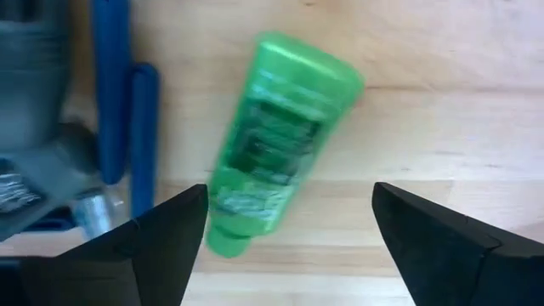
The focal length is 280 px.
> distance from the green bottle near (280,145) to the grey tube near (35,170)?
[A] 0.102 m
[B] 0.046 m
A
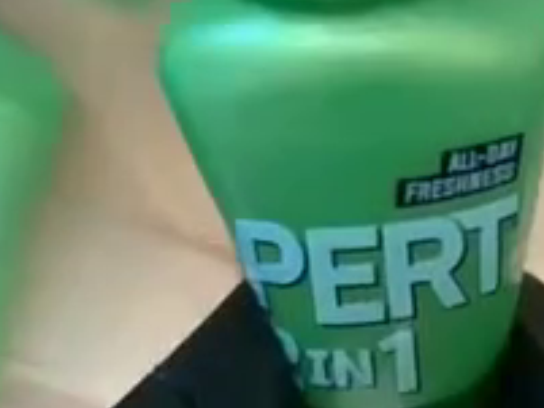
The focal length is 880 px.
> distance from the green bottle near (364,222) to pixel (418,149)?
0.007 m.
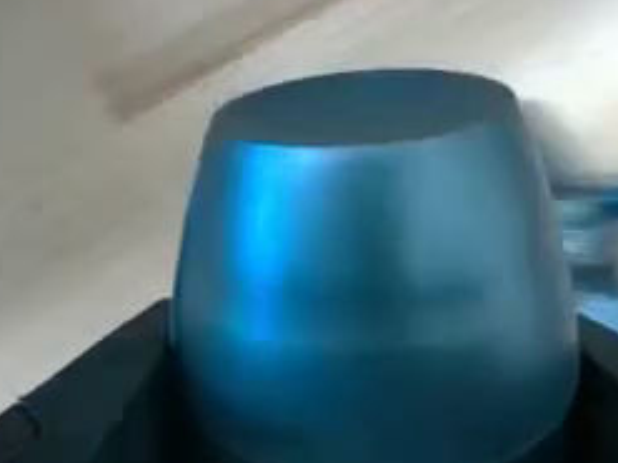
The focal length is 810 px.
> distance from pixel (521,58) to the grey tube near (371,329)?
[A] 0.050 m
[B] 0.139 m
[C] 0.070 m
[D] 0.099 m
B
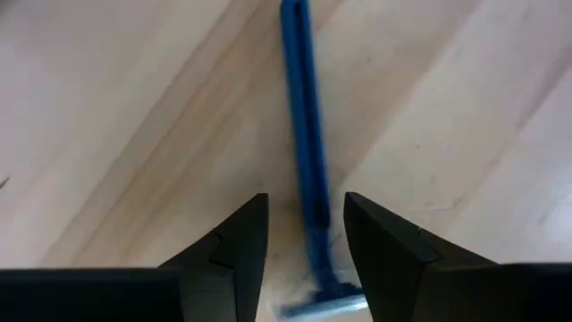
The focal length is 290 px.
> distance from the razor near (303,116) to pixel (303,234)?
[A] 0.112 m
[B] 0.070 m
[C] 0.028 m
[D] 0.044 m
D
